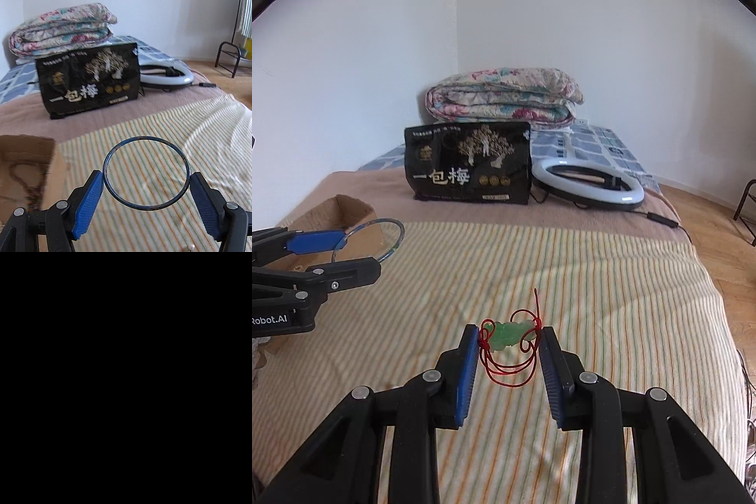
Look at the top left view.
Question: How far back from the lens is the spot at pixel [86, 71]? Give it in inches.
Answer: 12.9 in.

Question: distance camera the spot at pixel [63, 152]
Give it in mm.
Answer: Maybe 274 mm.

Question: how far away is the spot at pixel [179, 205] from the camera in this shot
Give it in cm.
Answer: I'd estimate 19.4 cm.

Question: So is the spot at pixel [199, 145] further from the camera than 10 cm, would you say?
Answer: Yes.

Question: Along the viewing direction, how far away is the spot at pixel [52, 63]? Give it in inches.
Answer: 11.5 in.

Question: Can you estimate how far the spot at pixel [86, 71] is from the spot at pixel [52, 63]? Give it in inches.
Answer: It comes to 3.1 in.

